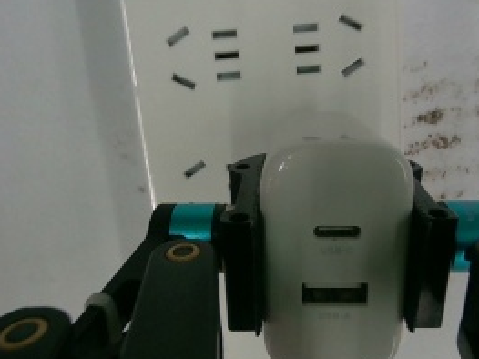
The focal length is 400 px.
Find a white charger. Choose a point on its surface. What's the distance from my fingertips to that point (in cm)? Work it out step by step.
Where the fingertips would meet: pixel (310, 194), depth ≈ 11.2 cm
White charger: pixel (337, 179), depth ≈ 7.9 cm
Ahead = object depth - fingertip depth = 7.9 - 11.2 = -3.3 cm
Right of the fingertips ≈ 0.3 cm
Down from the fingertips ≈ -0.5 cm
Straight-line distance = √(ahead² + right² + down²) = √((-3.3)² + 0.3² + (-0.5)²) = 3.4 cm
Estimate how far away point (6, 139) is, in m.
0.152
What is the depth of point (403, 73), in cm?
15.4
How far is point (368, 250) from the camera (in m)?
0.082
